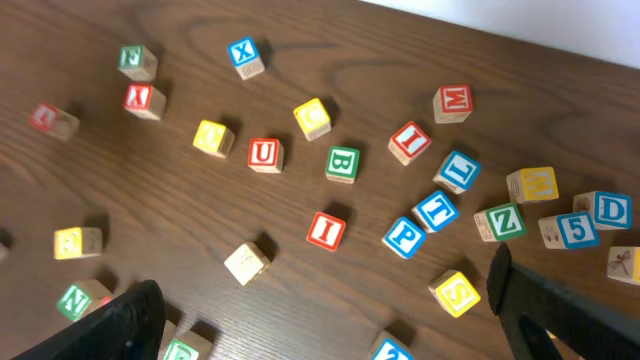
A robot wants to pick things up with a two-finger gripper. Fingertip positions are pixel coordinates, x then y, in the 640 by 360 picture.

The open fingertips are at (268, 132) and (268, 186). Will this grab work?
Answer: Yes

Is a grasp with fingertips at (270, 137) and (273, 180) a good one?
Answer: Yes

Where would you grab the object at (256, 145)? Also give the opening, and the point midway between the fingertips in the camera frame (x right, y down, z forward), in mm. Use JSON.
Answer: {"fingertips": [[246, 158], [292, 158]], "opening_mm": 53, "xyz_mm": [-52, -22, 360]}

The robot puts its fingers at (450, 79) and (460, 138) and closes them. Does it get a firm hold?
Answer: Yes

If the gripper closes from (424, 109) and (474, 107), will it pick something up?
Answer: Yes

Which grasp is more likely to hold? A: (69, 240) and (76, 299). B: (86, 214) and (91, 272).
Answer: B

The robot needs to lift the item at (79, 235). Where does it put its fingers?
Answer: [[79, 218], [88, 270]]

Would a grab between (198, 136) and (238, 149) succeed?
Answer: Yes

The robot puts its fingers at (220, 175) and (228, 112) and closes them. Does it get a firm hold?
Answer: Yes

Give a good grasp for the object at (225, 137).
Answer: [[191, 139], [245, 146]]

